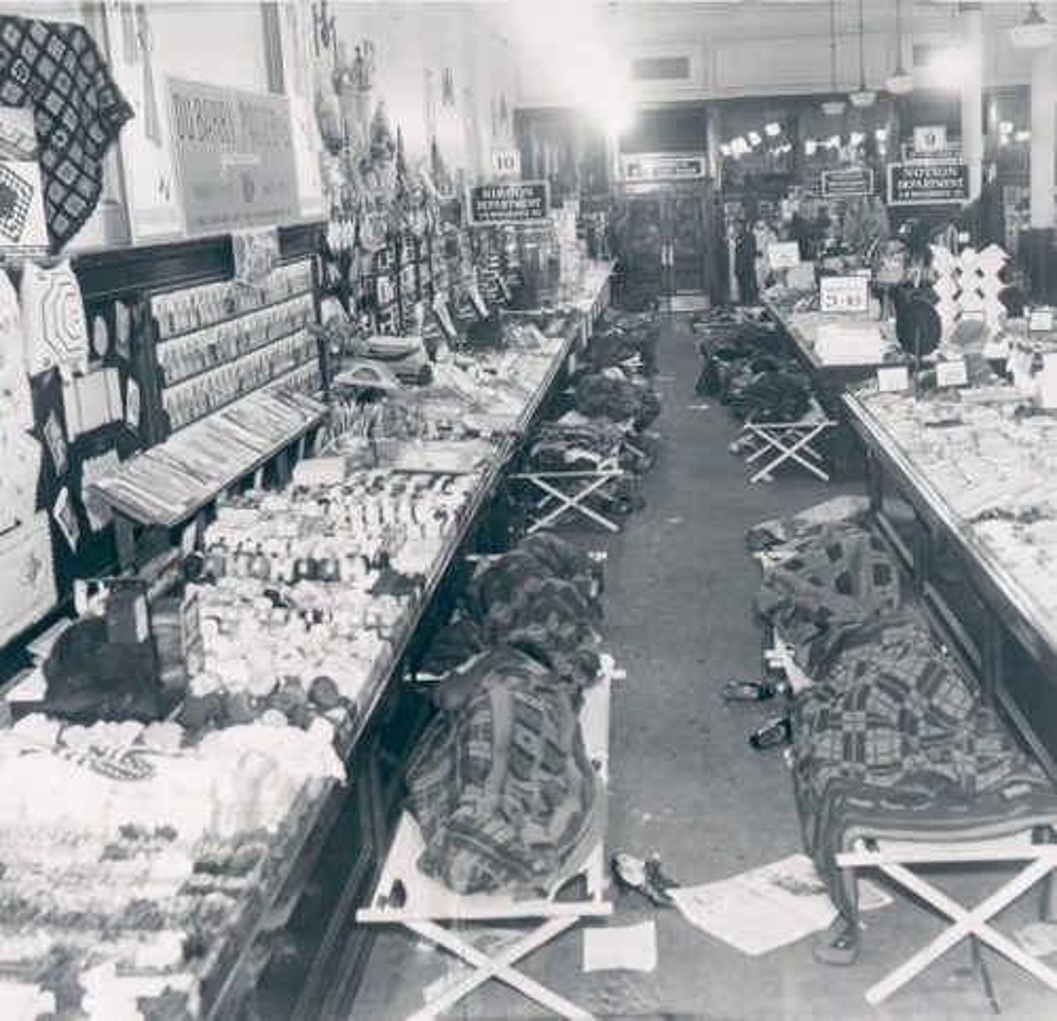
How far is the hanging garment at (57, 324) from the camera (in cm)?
472.3
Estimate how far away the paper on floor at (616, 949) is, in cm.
440.6
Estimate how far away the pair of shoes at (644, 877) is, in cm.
478.9
